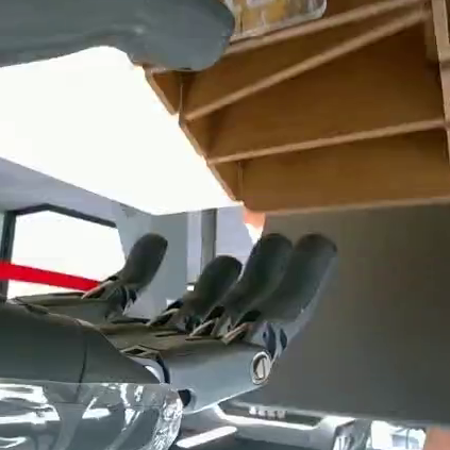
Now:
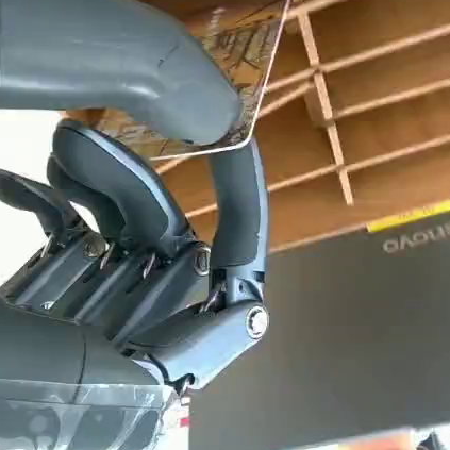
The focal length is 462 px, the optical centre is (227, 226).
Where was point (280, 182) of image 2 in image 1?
[371, 131]
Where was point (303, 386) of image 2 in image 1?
[366, 353]
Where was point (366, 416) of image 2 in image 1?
[429, 402]
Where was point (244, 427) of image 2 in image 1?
[296, 378]
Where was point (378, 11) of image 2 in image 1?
out of view
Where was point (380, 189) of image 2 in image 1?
out of view
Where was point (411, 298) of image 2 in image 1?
out of view
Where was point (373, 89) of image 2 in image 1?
out of view
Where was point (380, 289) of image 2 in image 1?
out of view
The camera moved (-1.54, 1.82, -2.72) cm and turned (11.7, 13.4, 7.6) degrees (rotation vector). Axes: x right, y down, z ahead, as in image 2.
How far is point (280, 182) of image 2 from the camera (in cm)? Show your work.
Same point in image 1: (371, 131)
Lens distortion: small
With the camera's turn undone = (371, 131) rotated by (-11.7, -13.4, -7.6) degrees = (250, 219)
Shift in y = 219 - 182 = 37 px
Pixels from centre = 219 - 226 = -7 px
Depth = (focal length * move down - pixels from centre * move ahead) / shift = (462 * 1.82 - (-7) * (-2.72)) / 37 = (840.84 - 19.04) / 37 = 821.8 / 37 = 22.2 cm
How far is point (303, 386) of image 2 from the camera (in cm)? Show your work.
Same point in image 1: (366, 353)
Lens distortion: small
With the camera's turn undone = (366, 353) rotated by (-11.7, -13.4, -7.6) degrees = (282, 440)
Shift in y = 440 - 386 = 54 px
Pixels from centre = 440 - 226 = 214 px
Depth = (focal length * move down - pixels from centre * move ahead) / shift = (462 * 1.82 - 214 * (-2.72)) / 54 = (840.84 - (-582.08)) / 54 = 1422.92 / 54 = 26.4 cm
